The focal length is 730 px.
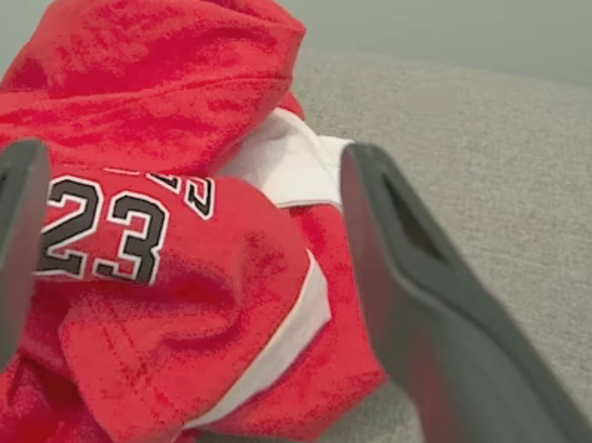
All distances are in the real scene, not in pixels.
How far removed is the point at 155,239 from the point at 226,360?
0.04m

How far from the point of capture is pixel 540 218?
1.124 feet

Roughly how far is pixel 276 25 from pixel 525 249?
0.15 m

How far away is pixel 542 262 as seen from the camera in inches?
12.65

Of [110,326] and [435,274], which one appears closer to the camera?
[435,274]

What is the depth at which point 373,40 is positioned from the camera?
774mm

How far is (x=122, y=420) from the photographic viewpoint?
200 millimetres

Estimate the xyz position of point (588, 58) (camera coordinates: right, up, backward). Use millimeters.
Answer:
(278, 159, -733)

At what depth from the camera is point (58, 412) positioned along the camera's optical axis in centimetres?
22.6

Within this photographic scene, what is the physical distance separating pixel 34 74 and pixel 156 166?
0.09 m

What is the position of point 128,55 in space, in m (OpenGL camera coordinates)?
(-0.062, 0.062, -0.260)

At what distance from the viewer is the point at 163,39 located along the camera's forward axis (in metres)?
0.26

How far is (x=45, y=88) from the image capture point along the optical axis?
276 mm

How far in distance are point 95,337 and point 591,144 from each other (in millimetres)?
290

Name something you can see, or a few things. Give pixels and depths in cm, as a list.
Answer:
- garment [144, 265]: 20.3 cm

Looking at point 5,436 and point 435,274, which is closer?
point 435,274

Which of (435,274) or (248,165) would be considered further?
(248,165)

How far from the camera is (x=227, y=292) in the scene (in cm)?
21.1
